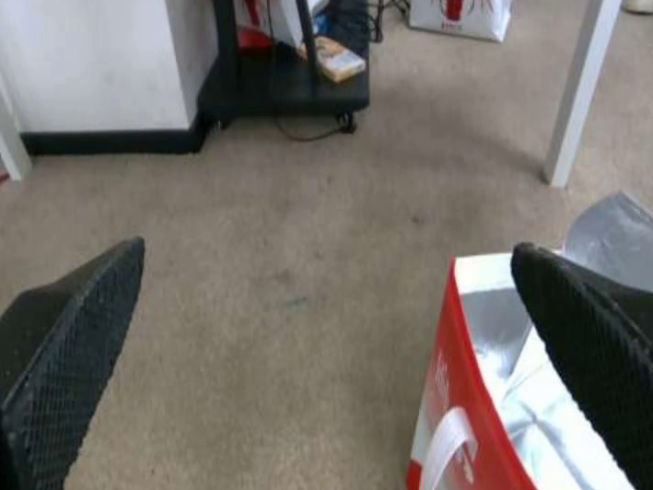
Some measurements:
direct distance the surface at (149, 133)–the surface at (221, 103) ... 180 mm
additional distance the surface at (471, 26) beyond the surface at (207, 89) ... 287 mm
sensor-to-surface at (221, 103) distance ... 1049 mm
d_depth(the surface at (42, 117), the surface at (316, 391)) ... 368 mm
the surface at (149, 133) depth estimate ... 1026 mm
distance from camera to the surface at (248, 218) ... 892 mm
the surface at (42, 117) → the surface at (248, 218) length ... 581 mm
